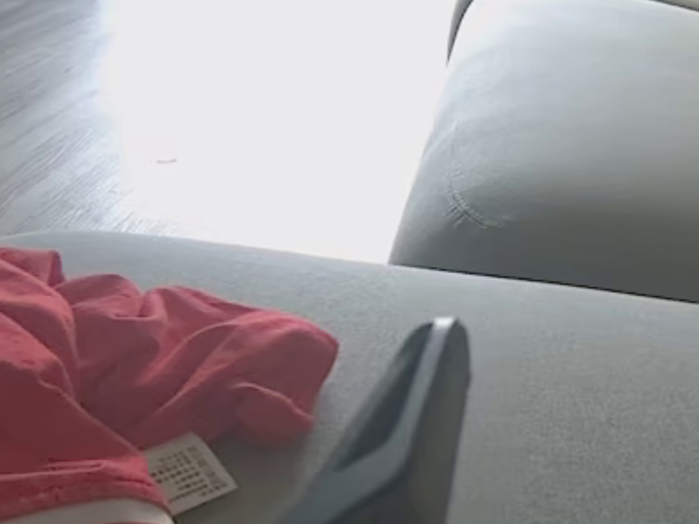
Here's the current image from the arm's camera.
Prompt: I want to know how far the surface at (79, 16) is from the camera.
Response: 224.6 centimetres

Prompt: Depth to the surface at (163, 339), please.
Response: 34.0 centimetres

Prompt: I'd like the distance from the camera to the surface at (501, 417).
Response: 35.4 centimetres

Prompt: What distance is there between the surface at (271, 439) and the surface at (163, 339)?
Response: 5.2 centimetres

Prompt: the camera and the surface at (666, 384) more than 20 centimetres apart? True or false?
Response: true

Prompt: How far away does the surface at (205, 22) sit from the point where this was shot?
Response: 236.0 centimetres

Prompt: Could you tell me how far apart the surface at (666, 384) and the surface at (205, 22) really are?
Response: 213.6 centimetres

